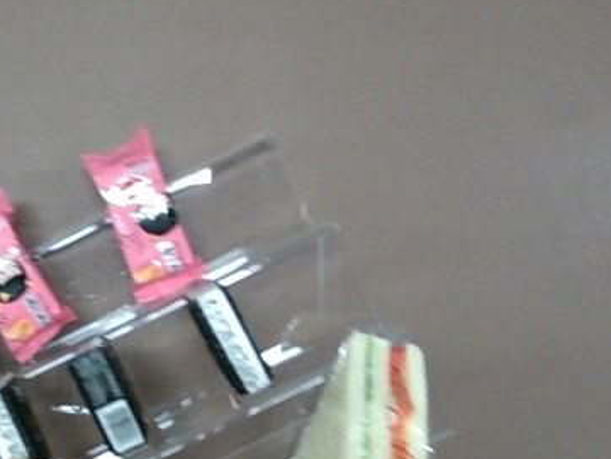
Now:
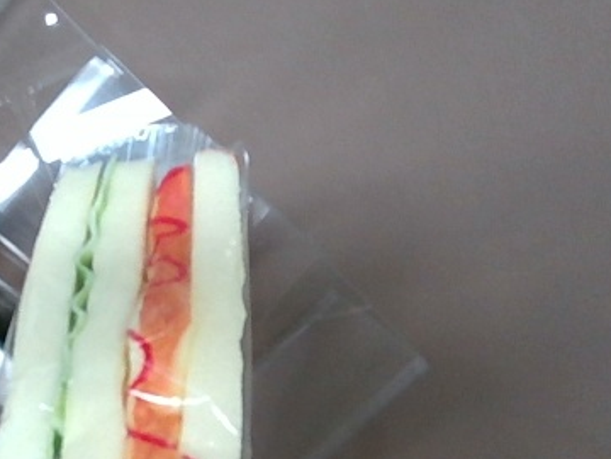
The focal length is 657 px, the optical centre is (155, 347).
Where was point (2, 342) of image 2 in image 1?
[257, 354]
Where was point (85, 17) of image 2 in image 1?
[292, 179]
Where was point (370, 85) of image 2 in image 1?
[431, 277]
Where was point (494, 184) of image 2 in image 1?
[477, 354]
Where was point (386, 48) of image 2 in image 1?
[446, 261]
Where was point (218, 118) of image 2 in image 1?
[345, 263]
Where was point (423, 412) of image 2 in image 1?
out of view
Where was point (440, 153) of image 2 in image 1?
[455, 327]
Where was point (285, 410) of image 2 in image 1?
hidden
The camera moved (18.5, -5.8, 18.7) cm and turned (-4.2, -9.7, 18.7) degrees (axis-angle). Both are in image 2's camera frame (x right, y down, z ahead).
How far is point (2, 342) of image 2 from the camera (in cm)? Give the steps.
Same point in image 1: (257, 354)
Lens distortion: small
Corrected for the turn = (257, 354) rotated by (4.2, 9.7, -18.7) degrees = (362, 253)
Disparity in x = 362 - 2 = 360 px
Pixels from centre = 362 - 155 = 207 px
Depth = (focal length * move right - pixels from centre * move ahead) / disparity = (657 * 18.5 - 207 * 18.7) / 360 = (12154.5 - 3870.9) / 360 = 8283.6 / 360 = 23.0 cm
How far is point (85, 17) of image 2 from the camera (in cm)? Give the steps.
Same point in image 1: (292, 179)
Lens distortion: small
Corrected for the turn = (292, 179) rotated by (4.2, 9.7, -18.7) degrees = (341, 62)
Disparity in x = 341 - 85 = 256 px
Pixels from centre = 341 - 155 = 186 px
Depth = (focal length * move right - pixels from centre * move ahead) / disparity = (657 * 18.5 - 186 * 18.7) / 256 = (12154.5 - 3478.2) / 256 = 8676.3 / 256 = 33.9 cm
